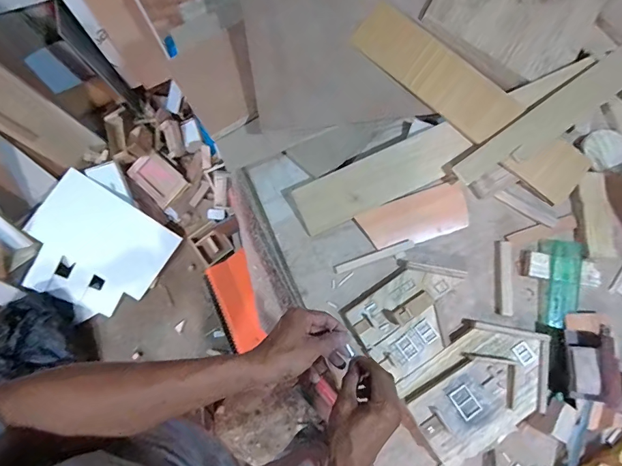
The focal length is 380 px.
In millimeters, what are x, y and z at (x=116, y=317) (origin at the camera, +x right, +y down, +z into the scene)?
(-684, 299, 1357)

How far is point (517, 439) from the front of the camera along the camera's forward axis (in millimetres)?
583

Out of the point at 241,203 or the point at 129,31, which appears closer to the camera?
the point at 241,203

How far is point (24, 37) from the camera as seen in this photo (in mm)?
1339

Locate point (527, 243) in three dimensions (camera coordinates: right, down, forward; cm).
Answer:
(36.6, 1.8, 65.1)

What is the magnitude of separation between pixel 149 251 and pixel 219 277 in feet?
0.925

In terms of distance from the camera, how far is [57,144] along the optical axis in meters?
1.387

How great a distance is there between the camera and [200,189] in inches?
56.35

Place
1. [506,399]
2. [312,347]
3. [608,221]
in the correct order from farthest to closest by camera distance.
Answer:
1. [608,221]
2. [506,399]
3. [312,347]

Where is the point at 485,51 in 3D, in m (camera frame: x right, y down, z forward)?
(0.308, -0.321, 0.680)

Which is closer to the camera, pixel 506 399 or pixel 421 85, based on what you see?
pixel 506 399

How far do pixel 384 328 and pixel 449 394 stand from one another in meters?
0.132

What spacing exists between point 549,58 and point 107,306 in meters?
1.449

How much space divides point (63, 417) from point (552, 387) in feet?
2.131

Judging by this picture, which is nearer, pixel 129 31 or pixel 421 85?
pixel 421 85

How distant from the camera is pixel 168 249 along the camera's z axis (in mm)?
1398

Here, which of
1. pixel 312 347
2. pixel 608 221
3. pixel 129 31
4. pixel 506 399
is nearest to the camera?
pixel 312 347

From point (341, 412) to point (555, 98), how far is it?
2.035ft

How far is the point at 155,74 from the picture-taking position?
4.611ft

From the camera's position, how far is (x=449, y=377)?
58.0cm

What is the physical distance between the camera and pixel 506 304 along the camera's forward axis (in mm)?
623

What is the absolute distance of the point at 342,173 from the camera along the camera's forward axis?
2.152ft

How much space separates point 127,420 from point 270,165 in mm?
449
